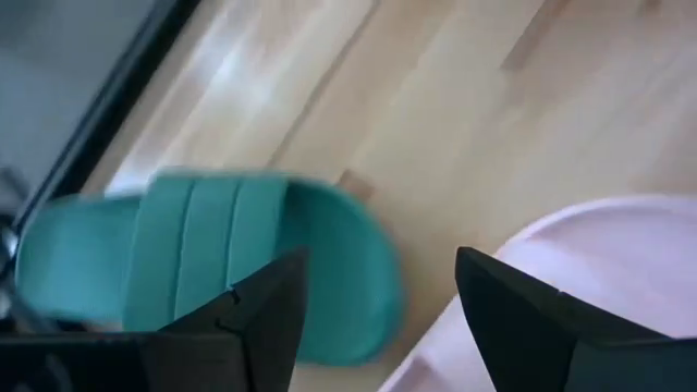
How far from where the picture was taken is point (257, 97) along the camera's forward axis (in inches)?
9.66

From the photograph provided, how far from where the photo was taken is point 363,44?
22.8 cm

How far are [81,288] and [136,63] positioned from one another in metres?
0.167

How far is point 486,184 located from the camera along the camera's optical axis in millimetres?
191

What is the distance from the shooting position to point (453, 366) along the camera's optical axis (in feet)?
0.592

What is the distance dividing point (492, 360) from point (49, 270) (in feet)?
0.896

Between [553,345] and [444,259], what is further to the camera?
[444,259]

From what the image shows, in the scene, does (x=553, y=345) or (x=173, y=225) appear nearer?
(x=553, y=345)

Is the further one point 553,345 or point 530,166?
point 530,166

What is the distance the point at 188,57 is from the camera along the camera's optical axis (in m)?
0.271

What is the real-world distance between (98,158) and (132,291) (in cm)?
16.6

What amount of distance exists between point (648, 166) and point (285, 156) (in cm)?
19.8

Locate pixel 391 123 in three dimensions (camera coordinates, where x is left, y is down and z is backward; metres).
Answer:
(-0.024, -0.046, -0.213)

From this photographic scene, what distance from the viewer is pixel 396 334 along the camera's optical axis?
7.55 inches

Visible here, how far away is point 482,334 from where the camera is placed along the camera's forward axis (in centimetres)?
8.8

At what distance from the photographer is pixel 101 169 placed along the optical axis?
0.278 m

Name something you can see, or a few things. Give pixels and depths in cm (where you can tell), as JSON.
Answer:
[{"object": "teal slide", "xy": [207, 261], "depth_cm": 16.7}, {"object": "pink slide", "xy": [566, 261]}]

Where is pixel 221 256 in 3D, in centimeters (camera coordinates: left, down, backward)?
(6.2, 2.7, -16.7)
